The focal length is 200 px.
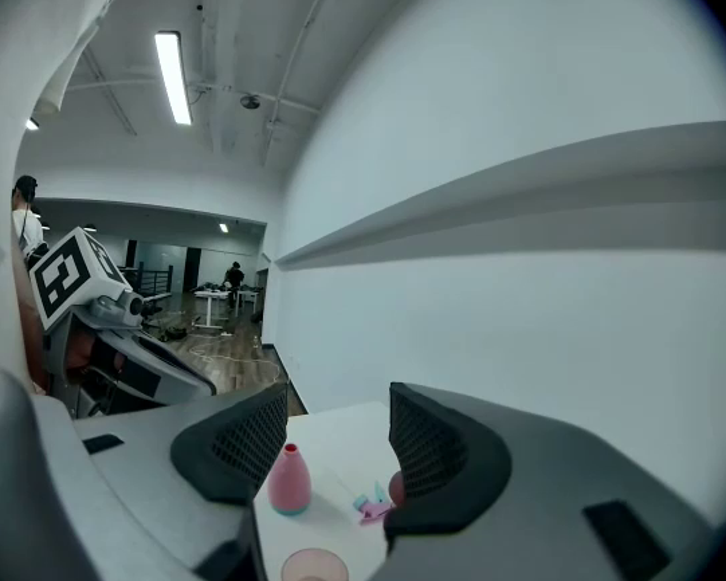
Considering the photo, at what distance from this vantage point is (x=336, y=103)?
1.38 metres

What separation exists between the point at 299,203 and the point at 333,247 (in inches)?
34.59

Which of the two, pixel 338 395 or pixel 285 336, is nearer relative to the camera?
pixel 338 395

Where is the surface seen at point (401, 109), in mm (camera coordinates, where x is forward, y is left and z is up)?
(650, -175, 714)

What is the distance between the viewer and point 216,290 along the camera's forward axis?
12.935 ft

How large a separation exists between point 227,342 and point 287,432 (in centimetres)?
341.0

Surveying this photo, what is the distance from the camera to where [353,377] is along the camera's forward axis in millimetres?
1053

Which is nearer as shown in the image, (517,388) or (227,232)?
(517,388)

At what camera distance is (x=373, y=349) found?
93.6cm

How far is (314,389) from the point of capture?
1504 mm

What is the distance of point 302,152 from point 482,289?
8.959ft

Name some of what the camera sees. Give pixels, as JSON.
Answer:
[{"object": "pink narrow-necked container", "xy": [289, 478]}, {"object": "translucent pink cup", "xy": [314, 576]}]

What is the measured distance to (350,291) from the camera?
1188mm

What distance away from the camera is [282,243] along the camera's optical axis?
2.61 m

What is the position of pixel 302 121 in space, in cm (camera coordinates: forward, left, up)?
(203.8, 70.2, 213.0)

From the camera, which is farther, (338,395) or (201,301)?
(201,301)

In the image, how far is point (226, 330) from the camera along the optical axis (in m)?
3.71

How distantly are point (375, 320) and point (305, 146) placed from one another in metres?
2.43
